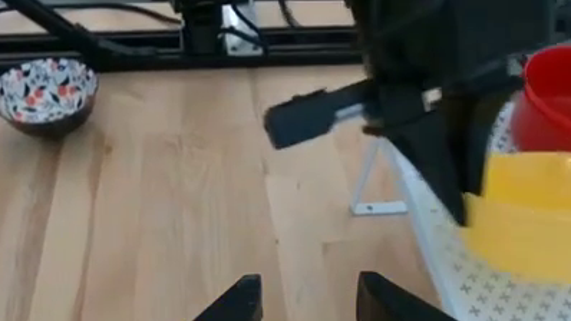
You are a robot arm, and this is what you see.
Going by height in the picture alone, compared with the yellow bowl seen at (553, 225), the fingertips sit lower.
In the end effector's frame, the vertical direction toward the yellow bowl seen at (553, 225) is down.
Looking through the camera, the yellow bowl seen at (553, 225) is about 23.4 cm away.
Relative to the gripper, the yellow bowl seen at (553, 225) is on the right.
